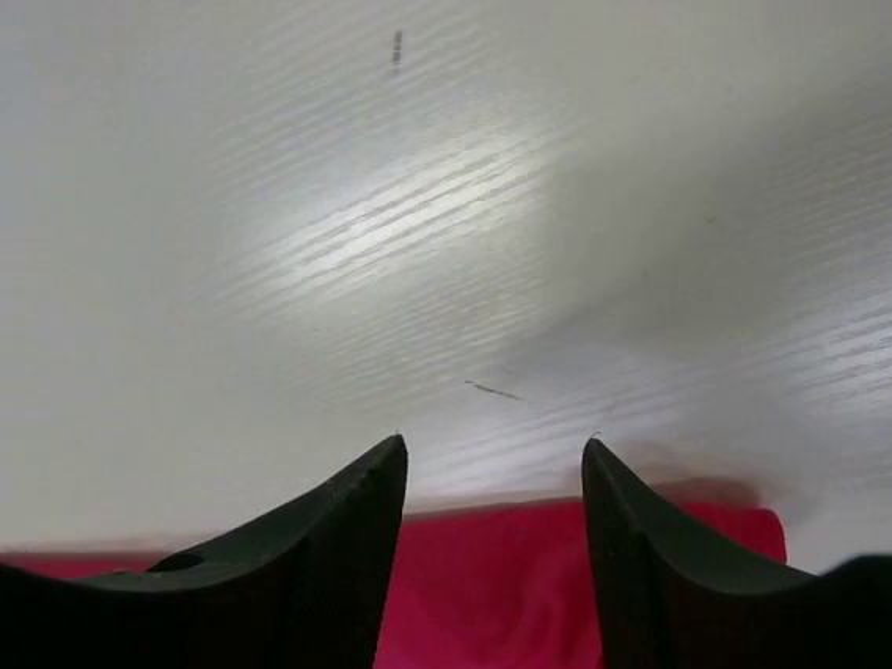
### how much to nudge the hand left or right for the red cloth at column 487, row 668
Left by 3 millimetres

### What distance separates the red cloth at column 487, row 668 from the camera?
198 millimetres

